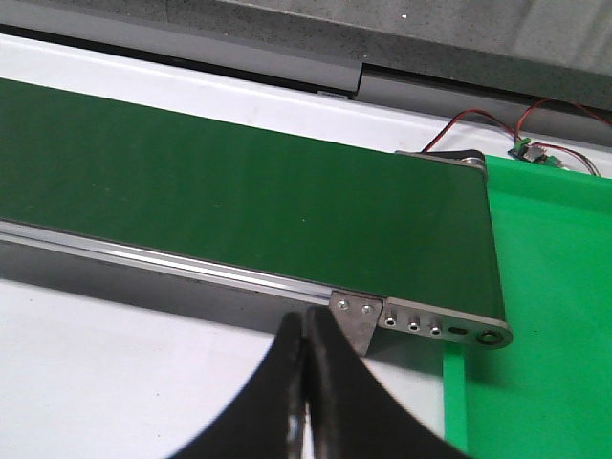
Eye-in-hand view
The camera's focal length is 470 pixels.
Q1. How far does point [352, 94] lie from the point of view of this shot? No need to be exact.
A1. 58 cm.

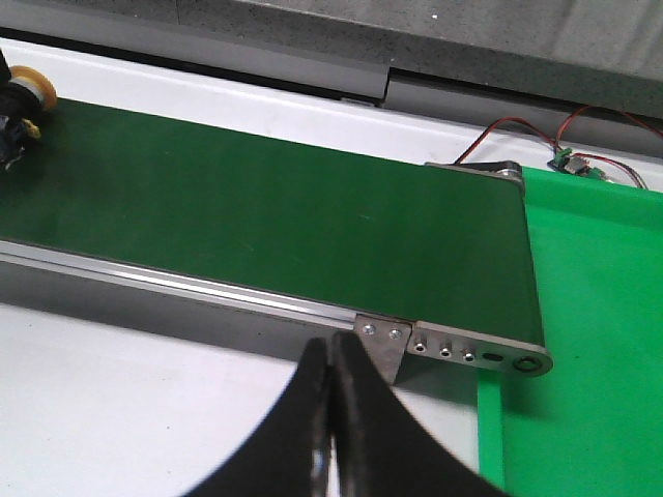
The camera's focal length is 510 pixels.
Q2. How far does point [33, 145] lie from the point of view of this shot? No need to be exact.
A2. 37 cm.

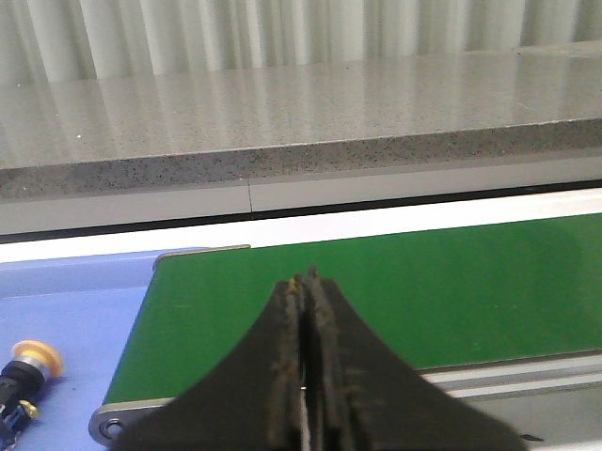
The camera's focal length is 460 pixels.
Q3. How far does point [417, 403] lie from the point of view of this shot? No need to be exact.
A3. 7 cm.

